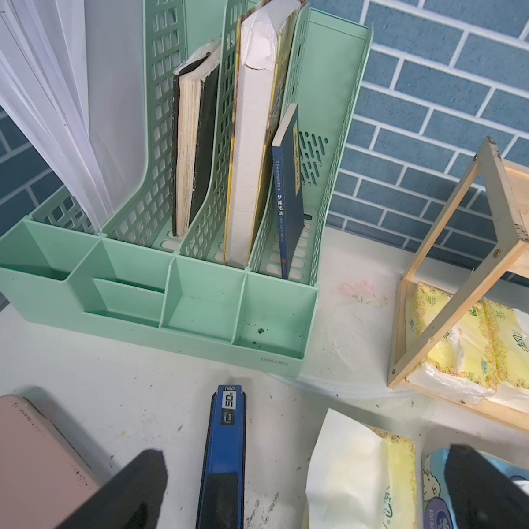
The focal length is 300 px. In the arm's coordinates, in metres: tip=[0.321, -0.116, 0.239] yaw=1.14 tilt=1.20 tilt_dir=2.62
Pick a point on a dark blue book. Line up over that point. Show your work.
Dark blue book: at (284, 146)
Where the gripper would land: (247, 522)
Offset right in the picture ~ -0.011 m (measured in the arm's xy plane; from this camera angle, the point appears right of the landing spot)
Offset up in the picture ~ 0.304 m
Picture right, in the arm's axes = (cos(yaw), sin(yaw)) = (cos(1.14), sin(1.14)) = (0.418, 0.909)
Picture up, in the arm's axes = (-sin(yaw), cos(yaw)) = (-0.909, 0.418)
Move = offset right * picture right + offset up * picture up = -0.011 * (0.418, 0.909) + 0.304 * (-0.909, 0.418) = (-0.281, 0.117) m
Target = tip + move = (0.321, -0.116) + (-0.281, 0.117) = (0.040, 0.001) m
Length of the move = sqrt((-0.281)**2 + 0.117**2) = 0.304 m
Lined up already (within 0.02 m)? 0.304 >= 0.02, so no
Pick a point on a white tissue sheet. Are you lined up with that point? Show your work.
White tissue sheet: at (348, 465)
Where the gripper would land: (247, 522)
Offset right in the picture ~ 0.083 m
Offset up in the picture ~ 0.036 m
Picture right, in the arm's axes = (cos(yaw), sin(yaw)) = (cos(1.14), sin(1.14)) = (0.418, 0.909)
Picture up, in the arm's axes = (-sin(yaw), cos(yaw)) = (-0.909, 0.418)
Move = offset right * picture right + offset up * picture up = 0.083 * (0.418, 0.909) + 0.036 * (-0.909, 0.418) = (0.002, 0.090) m
Target = tip + move = (0.321, -0.116) + (0.002, 0.090) = (0.323, -0.026) m
Length of the move = sqrt(0.002**2 + 0.090**2) = 0.090 m
Lined up (within 0.02 m)? 0.090 >= 0.02, so no
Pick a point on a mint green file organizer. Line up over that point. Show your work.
Mint green file organizer: at (104, 283)
Where the gripper would land: (247, 522)
Offset right in the picture ~ -0.182 m
Offset up in the picture ~ 0.189 m
Picture right, in the arm's axes = (cos(yaw), sin(yaw)) = (cos(1.14), sin(1.14)) = (0.418, 0.909)
Picture up, in the arm's axes = (-sin(yaw), cos(yaw)) = (-0.909, 0.418)
Move = offset right * picture right + offset up * picture up = -0.182 * (0.418, 0.909) + 0.189 * (-0.909, 0.418) = (-0.248, -0.086) m
Target = tip + move = (0.321, -0.116) + (-0.248, -0.086) = (0.073, -0.202) m
Length of the move = sqrt((-0.248)**2 + (-0.086)**2) = 0.262 m
Lined up already (within 0.02 m)? 0.262 >= 0.02, so no
